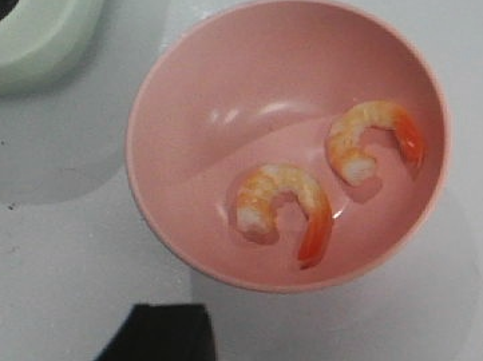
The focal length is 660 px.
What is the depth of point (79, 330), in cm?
30.5
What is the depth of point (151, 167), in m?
0.281
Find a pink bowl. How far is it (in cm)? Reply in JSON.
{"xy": [245, 95], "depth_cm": 32.1}
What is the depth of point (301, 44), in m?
0.315
